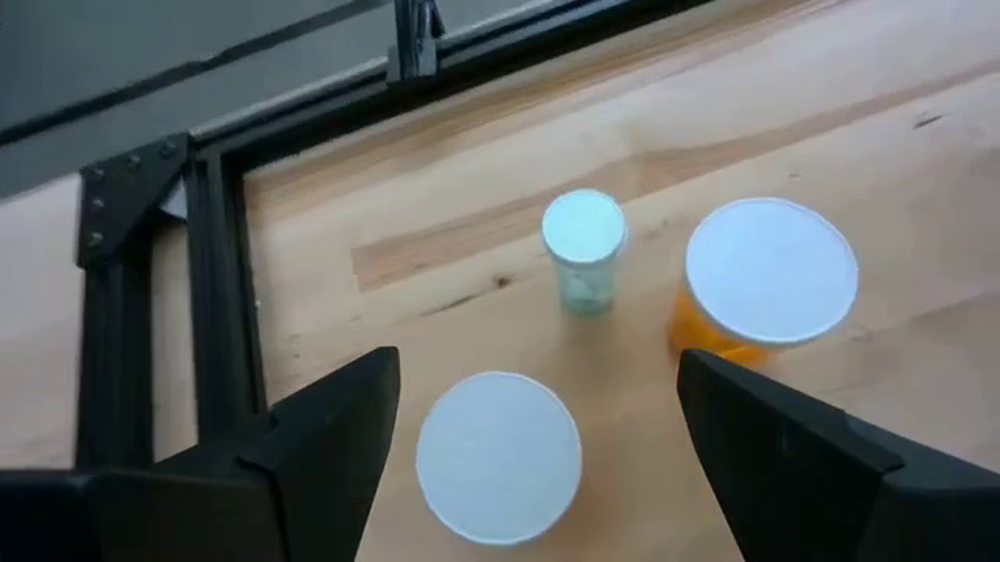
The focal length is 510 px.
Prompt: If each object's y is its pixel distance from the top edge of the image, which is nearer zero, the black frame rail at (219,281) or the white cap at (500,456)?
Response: The black frame rail

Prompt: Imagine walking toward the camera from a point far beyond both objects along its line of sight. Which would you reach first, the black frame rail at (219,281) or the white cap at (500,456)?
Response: The black frame rail

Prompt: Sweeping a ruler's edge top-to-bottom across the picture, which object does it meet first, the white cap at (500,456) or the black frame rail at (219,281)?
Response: The black frame rail

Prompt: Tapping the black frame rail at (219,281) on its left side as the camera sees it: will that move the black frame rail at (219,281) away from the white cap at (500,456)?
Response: No

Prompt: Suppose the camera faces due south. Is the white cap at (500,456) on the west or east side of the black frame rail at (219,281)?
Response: West

